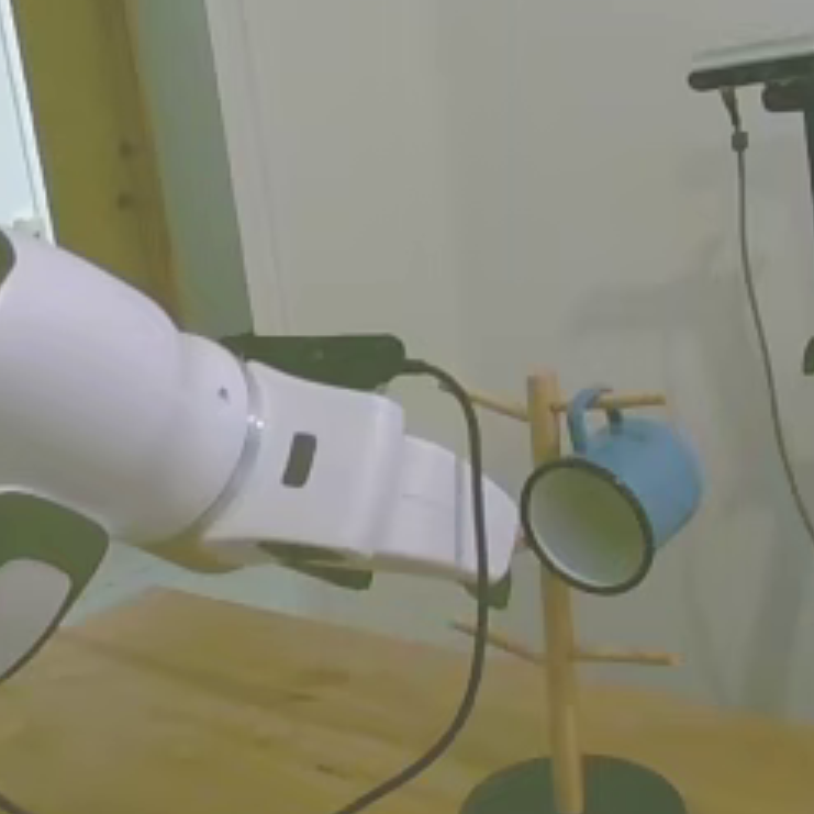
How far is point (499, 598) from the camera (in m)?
0.643
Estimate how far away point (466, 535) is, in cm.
52.1
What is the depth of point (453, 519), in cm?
51.5
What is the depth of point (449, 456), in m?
0.517
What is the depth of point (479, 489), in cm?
52.8
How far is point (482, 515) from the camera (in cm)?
52.9
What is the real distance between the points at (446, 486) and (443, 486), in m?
0.002
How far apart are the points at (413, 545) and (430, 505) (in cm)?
1.7
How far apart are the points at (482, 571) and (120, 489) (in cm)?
15.8
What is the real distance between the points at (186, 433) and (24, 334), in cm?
7.9
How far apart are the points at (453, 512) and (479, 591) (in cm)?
11.2
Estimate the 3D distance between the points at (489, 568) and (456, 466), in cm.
4.8
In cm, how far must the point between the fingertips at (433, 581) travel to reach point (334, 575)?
5.3
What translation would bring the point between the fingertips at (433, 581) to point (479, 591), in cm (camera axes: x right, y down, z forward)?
1.7, -0.3, -7.0
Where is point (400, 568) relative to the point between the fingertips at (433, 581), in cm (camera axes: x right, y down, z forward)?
-2.2, -1.9, -12.2
